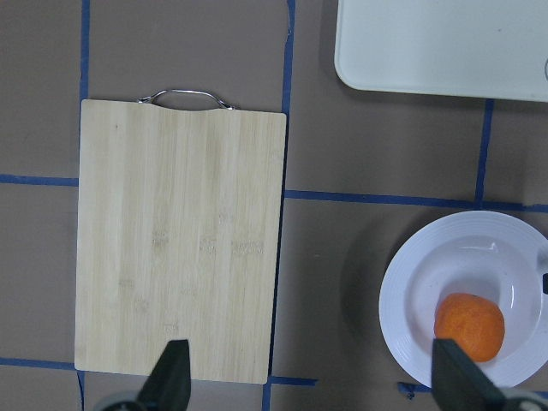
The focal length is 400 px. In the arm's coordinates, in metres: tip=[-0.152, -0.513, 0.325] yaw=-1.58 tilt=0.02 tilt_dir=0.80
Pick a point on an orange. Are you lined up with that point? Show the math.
Orange: pixel (468, 318)
Spot straight below the gripper: (290, 228)
Gap right in the image ≈ 0.194 m
Gap up in the image ≈ -0.092 m
Image right, in the arm's axes = (cos(yaw), sin(yaw)) = (cos(-1.58), sin(-1.58)) = (-0.009, -1.000)
Image up, in the arm's axes = (-sin(yaw), cos(yaw)) = (1.000, -0.009)
Move = gap right × image right + gap up × image up = 0.194 × (-0.009, -1.000) + (-0.092) × (1.000, -0.009) = (-0.094, -0.193) m
New position = tip + move = (-0.152, -0.513) + (-0.094, -0.193) = (-0.246, -0.706) m
Distance to move = √((-0.094)² + (-0.193)²) = 0.215 m
Lined up (within 0.02 m)? 0.215 ≥ 0.02, so no
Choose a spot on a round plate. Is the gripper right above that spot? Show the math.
Round plate: pixel (488, 254)
Spot straight below the gripper: (290, 228)
Gap right in the image ≈ 0.239 m
Gap up in the image ≈ -0.032 m
Image right, in the arm's axes = (cos(yaw), sin(yaw)) = (cos(-1.58), sin(-1.58)) = (-0.009, -1.000)
Image up, in the arm's axes = (-sin(yaw), cos(yaw)) = (1.000, -0.009)
Move = gap right × image right + gap up × image up = 0.239 × (-0.009, -1.000) + (-0.032) × (1.000, -0.009) = (-0.034, -0.239) m
New position = tip + move = (-0.152, -0.513) + (-0.034, -0.239) = (-0.186, -0.752) m
Distance to move = √((-0.034)² + (-0.239)²) = 0.241 m
Lined up (within 0.02 m)? 0.241 ≥ 0.02, so no
